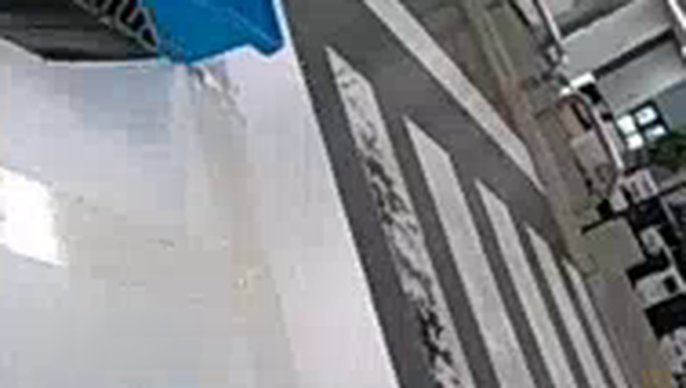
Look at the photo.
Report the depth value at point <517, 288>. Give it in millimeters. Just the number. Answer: 4424
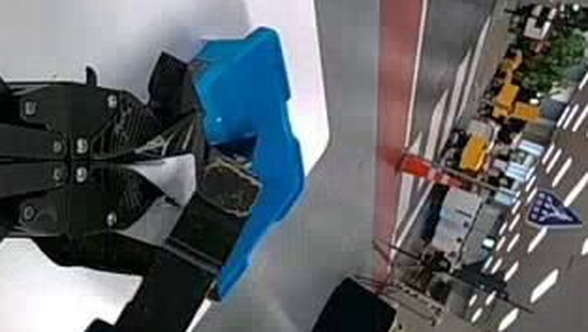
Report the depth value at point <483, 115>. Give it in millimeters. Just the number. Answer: 8841
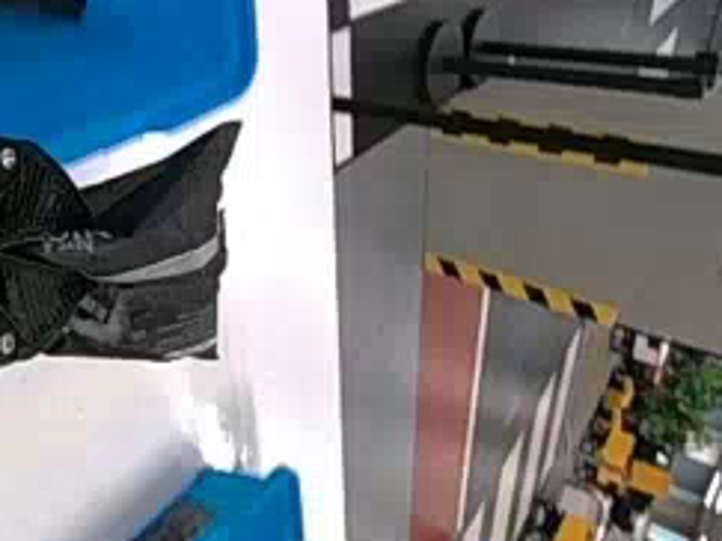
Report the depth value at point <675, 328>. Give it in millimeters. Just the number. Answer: 2441
